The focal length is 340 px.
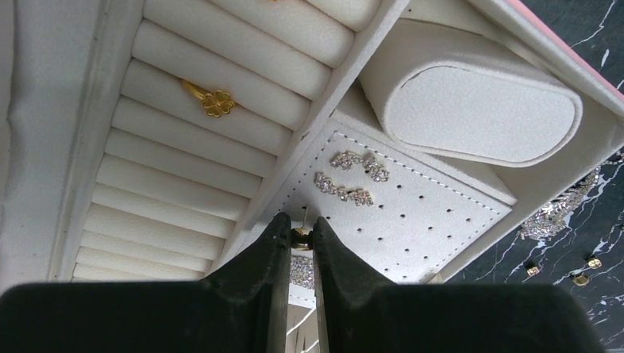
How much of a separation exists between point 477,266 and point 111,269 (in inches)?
11.94

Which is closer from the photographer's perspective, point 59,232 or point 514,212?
point 59,232

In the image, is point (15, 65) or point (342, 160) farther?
point (342, 160)

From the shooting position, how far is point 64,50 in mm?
88

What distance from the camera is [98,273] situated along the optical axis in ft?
0.54

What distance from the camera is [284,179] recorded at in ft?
0.43

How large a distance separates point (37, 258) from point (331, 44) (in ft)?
0.47

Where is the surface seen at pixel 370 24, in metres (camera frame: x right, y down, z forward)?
(0.017, -0.045, 0.103)

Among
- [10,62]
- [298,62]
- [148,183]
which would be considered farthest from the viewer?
[148,183]

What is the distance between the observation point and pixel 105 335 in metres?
0.03

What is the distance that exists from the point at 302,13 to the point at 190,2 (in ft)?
0.11

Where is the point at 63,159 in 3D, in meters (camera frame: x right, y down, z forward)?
(-0.081, -0.006, 0.109)

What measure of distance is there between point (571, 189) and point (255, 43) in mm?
274

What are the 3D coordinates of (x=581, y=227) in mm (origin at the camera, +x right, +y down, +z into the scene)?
(237, 45, 301)

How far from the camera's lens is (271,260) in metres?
0.09

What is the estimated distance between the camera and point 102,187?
0.13 m

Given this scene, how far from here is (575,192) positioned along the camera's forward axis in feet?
0.87

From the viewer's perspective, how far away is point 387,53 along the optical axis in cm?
10.9

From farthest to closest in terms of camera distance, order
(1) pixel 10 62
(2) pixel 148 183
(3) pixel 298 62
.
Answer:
1. (2) pixel 148 183
2. (3) pixel 298 62
3. (1) pixel 10 62

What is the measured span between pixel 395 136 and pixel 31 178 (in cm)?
12.2

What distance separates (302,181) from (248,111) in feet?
0.11

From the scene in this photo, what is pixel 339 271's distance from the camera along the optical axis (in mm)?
83

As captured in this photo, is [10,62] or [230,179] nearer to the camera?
[10,62]
